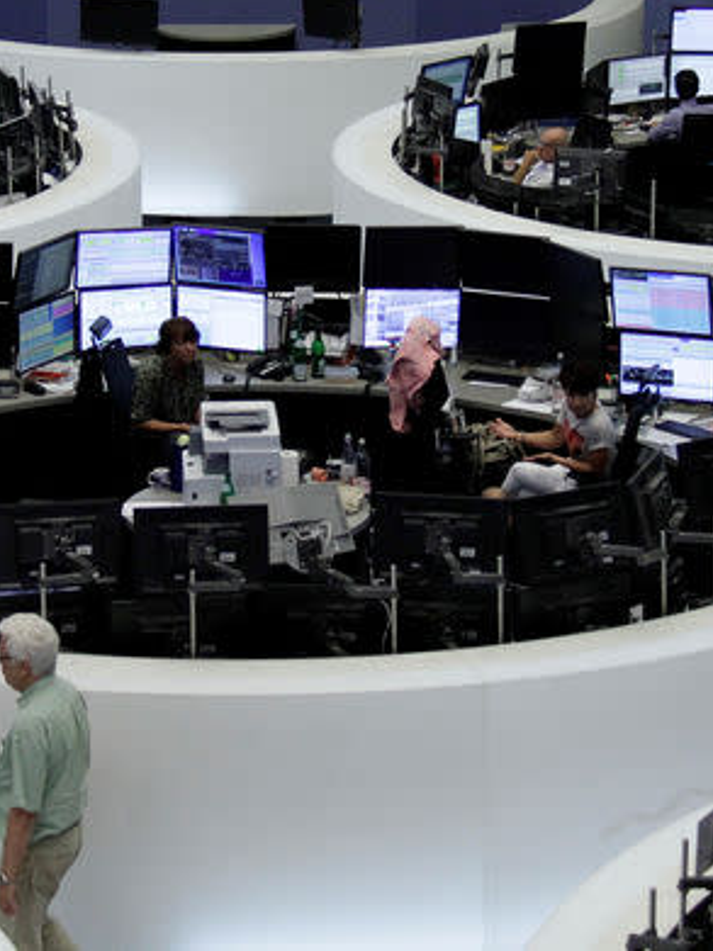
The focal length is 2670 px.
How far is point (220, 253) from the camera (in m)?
11.285
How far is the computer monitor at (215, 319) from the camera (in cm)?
1128.1
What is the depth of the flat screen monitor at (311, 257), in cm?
1119.5
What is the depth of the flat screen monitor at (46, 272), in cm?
1100.0
